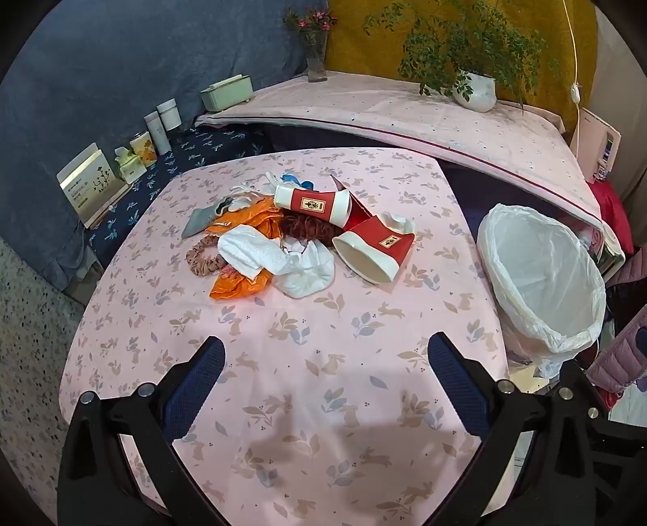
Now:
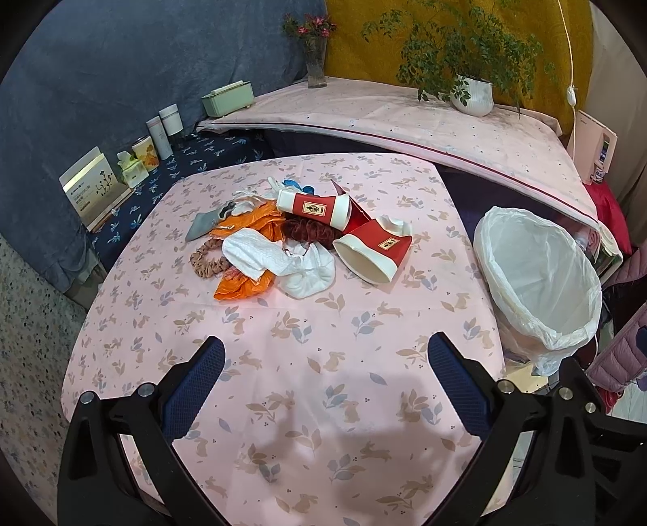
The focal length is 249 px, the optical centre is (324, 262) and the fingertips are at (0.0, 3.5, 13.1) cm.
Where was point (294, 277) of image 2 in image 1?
[292, 276]
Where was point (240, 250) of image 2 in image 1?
[237, 248]
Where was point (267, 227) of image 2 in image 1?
[264, 223]
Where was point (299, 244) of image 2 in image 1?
[297, 242]
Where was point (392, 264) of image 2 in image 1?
[394, 262]
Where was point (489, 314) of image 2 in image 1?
[493, 315]
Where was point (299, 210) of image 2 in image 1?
[297, 206]
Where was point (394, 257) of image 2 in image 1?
[395, 255]
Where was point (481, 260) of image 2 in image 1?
[485, 259]
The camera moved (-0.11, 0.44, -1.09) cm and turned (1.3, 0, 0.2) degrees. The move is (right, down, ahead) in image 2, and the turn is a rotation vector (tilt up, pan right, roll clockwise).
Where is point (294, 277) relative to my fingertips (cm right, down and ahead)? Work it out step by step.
Match in image 1: (292, 276)
Lens distortion: small
Corrected for the turn = (292, 276) rotated by (-1.3, 0, -0.2) degrees = (292, 282)
Shift in y = 282 - 277 = 5 px, too small to triangulate
Depth by eye ≈ 28.1 cm
Right of the camera = (x - centre x) × depth / focal length = (294 - 324) × 28.1 / 249 = -3.4 cm
Down from the camera = (y - centre y) × depth / focal length = (277 - 262) × 28.1 / 249 = 1.7 cm
From the fingertips = (right, down, depth) - fingertips = (-3.4, 1.7, 28.1) - (0.0, 3.5, 13.1) = (-3.4, -1.8, 15.0) cm
Between the fingers? no
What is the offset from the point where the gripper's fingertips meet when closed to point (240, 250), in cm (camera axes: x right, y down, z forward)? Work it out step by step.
Match in image 1: (237, 248)
Lens distortion: small
Corrected for the turn = (237, 248) rotated by (-1.3, 0, -0.2) degrees = (237, 254)
Shift in y = 254 - 250 = 4 px, too small to triangulate
Depth by eye ≈ 28.5 cm
Right of the camera ≈ -9.9 cm
Down from the camera ≈ -1.4 cm
From the fingertips = (right, down, depth) - fingertips = (-9.9, -1.4, 28.5) - (0.0, 3.5, 13.1) = (-9.9, -4.9, 15.4) cm
Between the fingers? no
